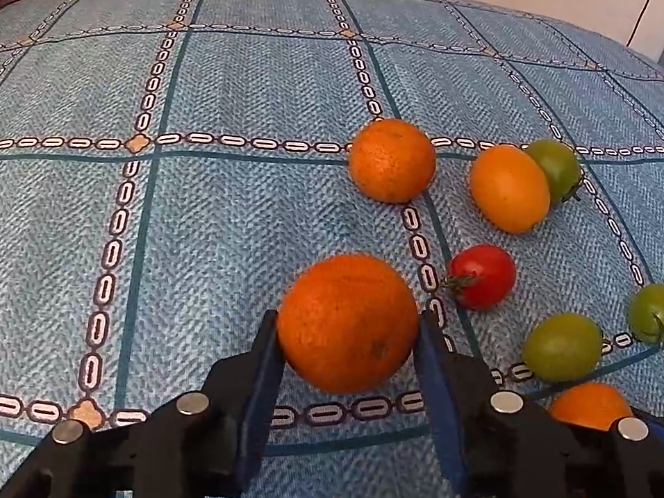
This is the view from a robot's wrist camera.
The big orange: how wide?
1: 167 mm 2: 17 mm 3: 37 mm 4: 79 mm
3
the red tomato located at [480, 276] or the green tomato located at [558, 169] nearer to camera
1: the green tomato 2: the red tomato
2
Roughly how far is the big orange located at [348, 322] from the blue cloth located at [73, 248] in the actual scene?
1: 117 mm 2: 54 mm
1
